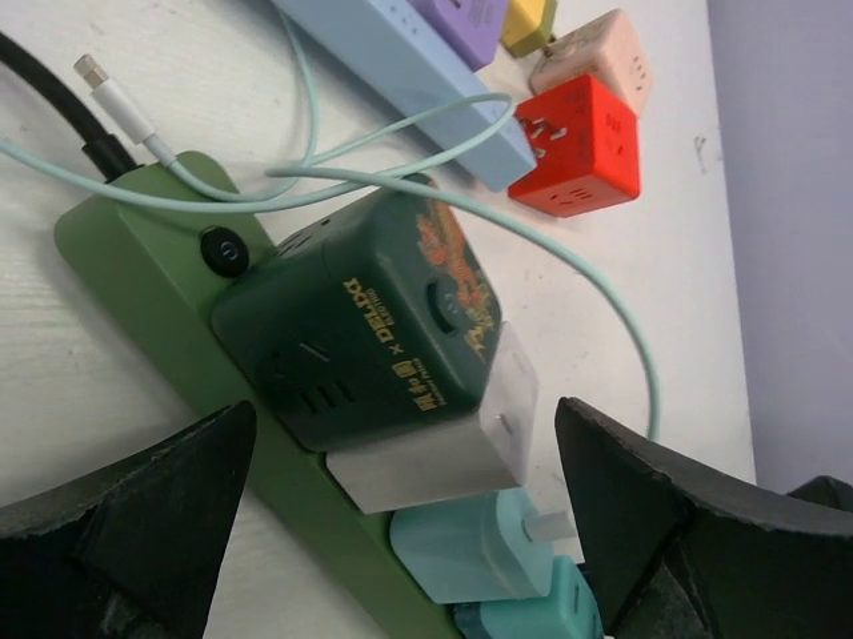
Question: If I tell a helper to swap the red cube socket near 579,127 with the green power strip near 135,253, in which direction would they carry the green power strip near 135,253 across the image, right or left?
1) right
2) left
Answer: 1

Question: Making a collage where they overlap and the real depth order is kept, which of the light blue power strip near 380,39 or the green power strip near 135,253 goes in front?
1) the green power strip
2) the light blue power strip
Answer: 1

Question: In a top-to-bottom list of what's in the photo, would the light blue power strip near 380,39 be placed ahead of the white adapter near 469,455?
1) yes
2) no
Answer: 1

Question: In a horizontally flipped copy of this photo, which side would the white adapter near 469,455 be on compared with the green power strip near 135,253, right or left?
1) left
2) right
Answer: 1

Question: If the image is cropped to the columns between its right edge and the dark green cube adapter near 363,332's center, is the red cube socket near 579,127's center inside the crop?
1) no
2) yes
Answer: 2

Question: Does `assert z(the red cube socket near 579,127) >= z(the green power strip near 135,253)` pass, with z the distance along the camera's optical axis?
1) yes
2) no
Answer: 1

